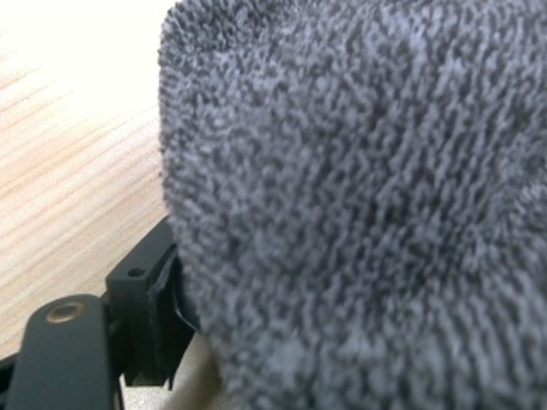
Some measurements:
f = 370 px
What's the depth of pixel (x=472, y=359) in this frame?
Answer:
Along the camera's viewing axis, pixel (x=472, y=359) is 4.9 cm out.
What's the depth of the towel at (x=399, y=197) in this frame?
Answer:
Along the camera's viewing axis, the towel at (x=399, y=197) is 5.8 cm out.
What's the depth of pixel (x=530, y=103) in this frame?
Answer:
Along the camera's viewing axis, pixel (x=530, y=103) is 5.8 cm out.
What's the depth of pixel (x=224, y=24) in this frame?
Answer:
Along the camera's viewing axis, pixel (x=224, y=24) is 8.6 cm out.
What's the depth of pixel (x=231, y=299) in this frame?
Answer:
Along the camera's viewing axis, pixel (x=231, y=299) is 6.2 cm out.
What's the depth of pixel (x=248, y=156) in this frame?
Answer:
Along the camera's viewing axis, pixel (x=248, y=156) is 6.6 cm out.
